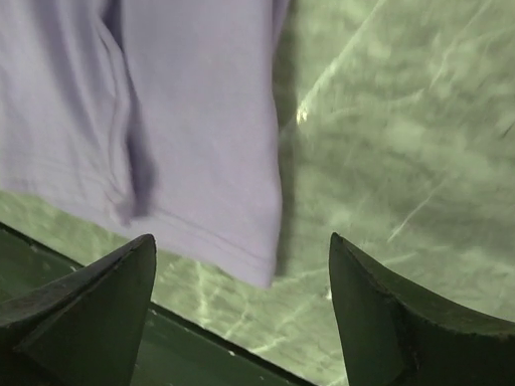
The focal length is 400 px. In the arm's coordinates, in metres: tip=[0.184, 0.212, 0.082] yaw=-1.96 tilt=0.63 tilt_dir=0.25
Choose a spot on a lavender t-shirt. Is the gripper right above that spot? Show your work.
Lavender t-shirt: pixel (129, 62)
Going straight down, the gripper lands at: (301, 182)
Error right in the picture ≈ -0.104 m
Error up in the picture ≈ 0.060 m
Picture right, in the arm's axes = (cos(yaw), sin(yaw)) = (cos(-1.96), sin(-1.96)) = (-0.379, -0.925)
Picture up, in the arm's axes = (-sin(yaw), cos(yaw)) = (0.925, -0.379)
Move = error right * picture right + error up * picture up = -0.104 * (-0.379, -0.925) + 0.060 * (0.925, -0.379) = (0.095, 0.073) m
Goal = tip + move = (0.184, 0.212) + (0.095, 0.073) = (0.279, 0.285) m
Distance to move = sqrt(0.095^2 + 0.073^2) = 0.120 m
Lined up (within 0.02 m)? 0.120 >= 0.02, so no
